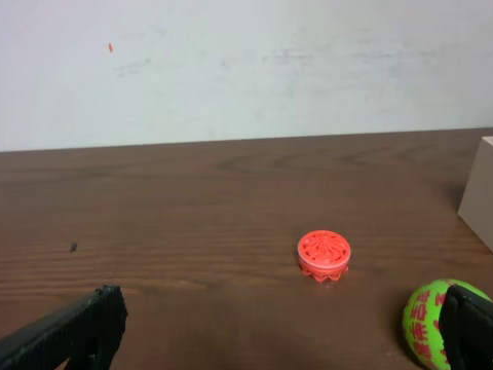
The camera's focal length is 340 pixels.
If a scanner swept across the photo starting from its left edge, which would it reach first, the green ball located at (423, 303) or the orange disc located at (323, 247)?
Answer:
the orange disc
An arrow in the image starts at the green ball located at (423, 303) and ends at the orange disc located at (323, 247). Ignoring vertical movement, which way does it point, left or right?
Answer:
left
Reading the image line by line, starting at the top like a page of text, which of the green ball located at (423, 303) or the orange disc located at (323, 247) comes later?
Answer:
the green ball
